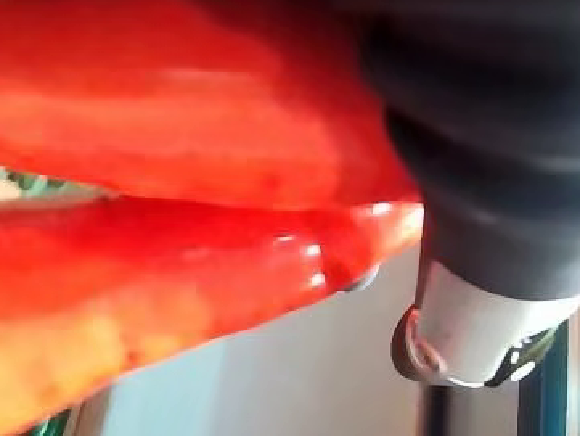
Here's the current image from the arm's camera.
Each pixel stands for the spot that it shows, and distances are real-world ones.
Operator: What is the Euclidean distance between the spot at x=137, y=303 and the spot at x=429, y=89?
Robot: Approximately 2.7in
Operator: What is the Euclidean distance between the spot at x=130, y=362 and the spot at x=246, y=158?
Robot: Approximately 2.1in
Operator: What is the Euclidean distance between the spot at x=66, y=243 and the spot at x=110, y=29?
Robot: Approximately 1.7in
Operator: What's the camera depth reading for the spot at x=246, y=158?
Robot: Approximately 3.2in
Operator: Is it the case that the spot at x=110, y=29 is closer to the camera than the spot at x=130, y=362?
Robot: Yes
